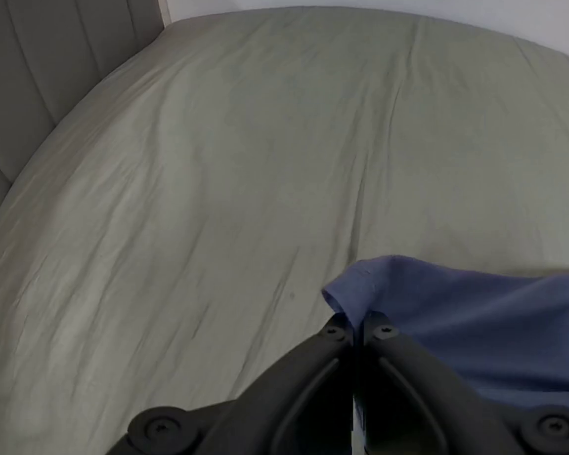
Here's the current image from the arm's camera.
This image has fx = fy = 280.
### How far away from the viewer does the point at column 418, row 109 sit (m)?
0.289 metres

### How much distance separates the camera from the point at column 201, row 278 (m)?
0.209 metres

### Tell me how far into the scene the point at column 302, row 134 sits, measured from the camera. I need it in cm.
28.3 centimetres

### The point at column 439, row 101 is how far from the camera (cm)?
29.6 centimetres

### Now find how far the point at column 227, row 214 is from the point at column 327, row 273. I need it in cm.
9.8 centimetres

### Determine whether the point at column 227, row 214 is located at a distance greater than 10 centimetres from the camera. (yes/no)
yes

